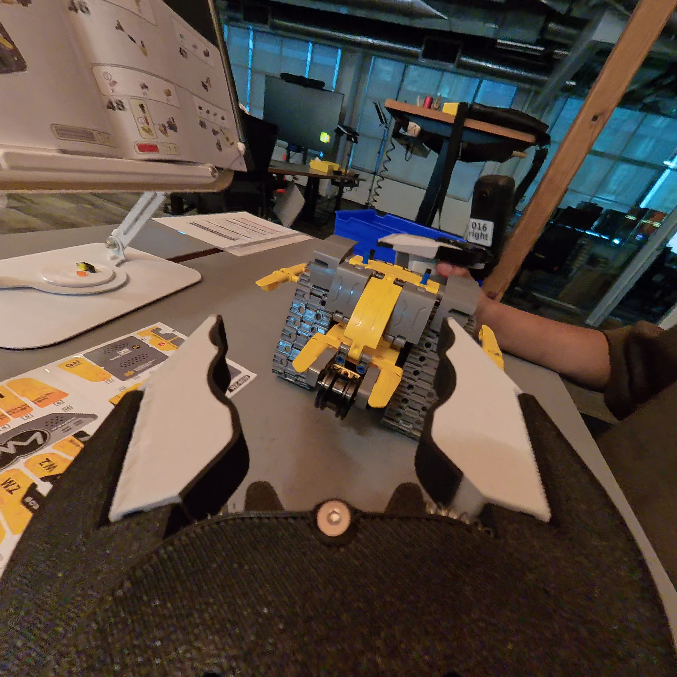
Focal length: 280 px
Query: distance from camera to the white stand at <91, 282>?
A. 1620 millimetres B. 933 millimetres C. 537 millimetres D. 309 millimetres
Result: D. 309 millimetres
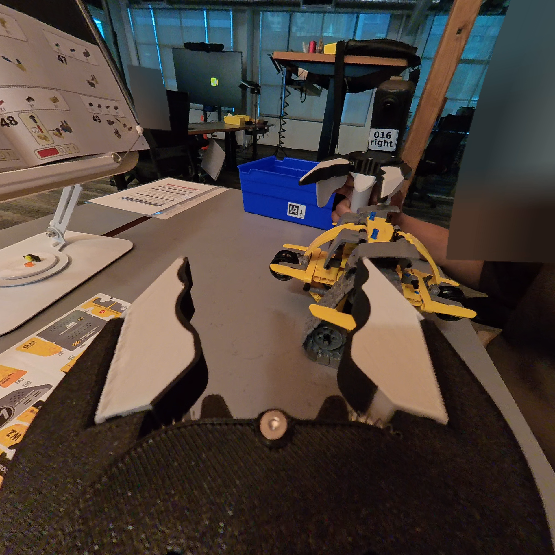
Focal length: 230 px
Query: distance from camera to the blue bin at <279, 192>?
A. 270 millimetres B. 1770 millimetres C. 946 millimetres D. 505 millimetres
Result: D. 505 millimetres
